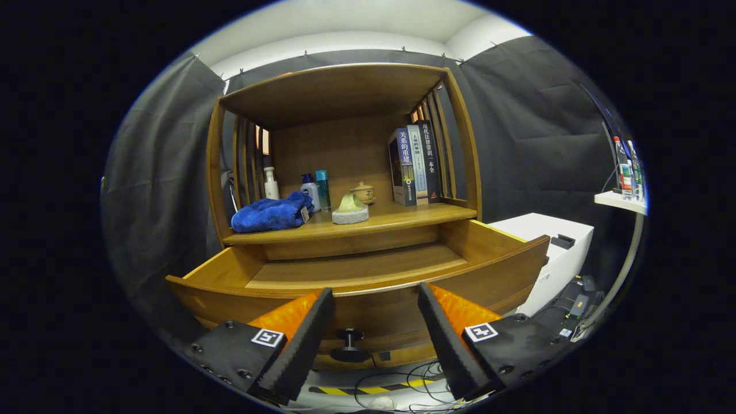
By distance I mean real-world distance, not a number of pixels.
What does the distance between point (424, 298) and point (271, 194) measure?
0.587 meters

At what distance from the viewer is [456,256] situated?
402 millimetres

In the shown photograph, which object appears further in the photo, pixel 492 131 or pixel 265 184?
pixel 492 131

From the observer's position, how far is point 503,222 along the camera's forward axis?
0.629m

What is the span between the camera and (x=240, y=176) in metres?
0.424

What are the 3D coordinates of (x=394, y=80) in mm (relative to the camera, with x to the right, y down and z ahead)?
(56, -395, 362)

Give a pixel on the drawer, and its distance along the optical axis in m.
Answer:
(356, 270), 0.407 m

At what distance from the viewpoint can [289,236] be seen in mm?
333

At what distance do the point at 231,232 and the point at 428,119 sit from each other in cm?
64.8

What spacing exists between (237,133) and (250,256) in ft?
1.264

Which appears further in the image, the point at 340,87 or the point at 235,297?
the point at 340,87

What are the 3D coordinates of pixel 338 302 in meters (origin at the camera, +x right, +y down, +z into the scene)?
(-0.027, 0.081, 0.135)

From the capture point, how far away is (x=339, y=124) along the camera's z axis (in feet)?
2.099

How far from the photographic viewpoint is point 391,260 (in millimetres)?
439

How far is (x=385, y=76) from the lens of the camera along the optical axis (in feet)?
1.115

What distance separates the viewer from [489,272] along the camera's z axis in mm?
146

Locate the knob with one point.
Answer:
[349,337]

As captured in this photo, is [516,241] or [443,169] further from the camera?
[443,169]

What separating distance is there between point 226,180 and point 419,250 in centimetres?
123.5
